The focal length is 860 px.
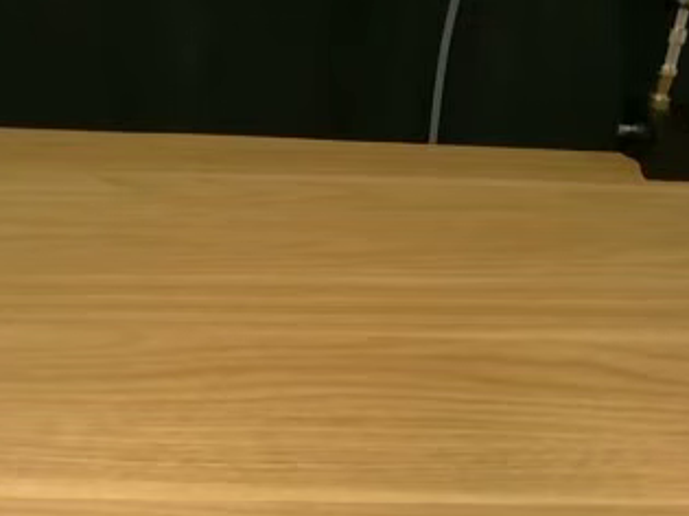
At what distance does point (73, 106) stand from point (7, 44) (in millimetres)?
67

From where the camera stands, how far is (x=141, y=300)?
412 mm

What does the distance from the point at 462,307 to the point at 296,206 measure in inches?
5.32

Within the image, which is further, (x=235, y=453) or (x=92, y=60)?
(x=92, y=60)

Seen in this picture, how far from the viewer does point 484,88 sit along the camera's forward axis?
703 millimetres

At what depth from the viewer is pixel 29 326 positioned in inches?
15.20

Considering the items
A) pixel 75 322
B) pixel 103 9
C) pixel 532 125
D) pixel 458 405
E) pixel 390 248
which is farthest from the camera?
pixel 532 125

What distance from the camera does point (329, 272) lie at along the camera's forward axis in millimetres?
449

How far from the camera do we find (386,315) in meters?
0.417

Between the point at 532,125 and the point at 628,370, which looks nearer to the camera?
the point at 628,370

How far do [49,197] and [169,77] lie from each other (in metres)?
0.213

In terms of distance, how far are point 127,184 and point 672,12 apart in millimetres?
381

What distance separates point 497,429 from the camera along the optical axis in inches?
13.69

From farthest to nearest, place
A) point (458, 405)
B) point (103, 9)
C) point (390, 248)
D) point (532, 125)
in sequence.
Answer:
point (532, 125) > point (103, 9) > point (390, 248) > point (458, 405)

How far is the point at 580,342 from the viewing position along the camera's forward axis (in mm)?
410

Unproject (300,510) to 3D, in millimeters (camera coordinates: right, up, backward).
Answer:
(-16, -90, -301)

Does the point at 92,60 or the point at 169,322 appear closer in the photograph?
the point at 169,322

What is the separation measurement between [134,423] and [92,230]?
6.58 inches

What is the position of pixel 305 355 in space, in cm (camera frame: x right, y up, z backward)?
(-1.8, -4.4, -38.4)

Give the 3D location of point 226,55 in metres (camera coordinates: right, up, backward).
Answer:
(-0.093, 0.159, -0.676)

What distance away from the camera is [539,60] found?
0.693 meters

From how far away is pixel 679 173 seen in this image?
59.0 cm

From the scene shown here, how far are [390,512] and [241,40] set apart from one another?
1.514ft
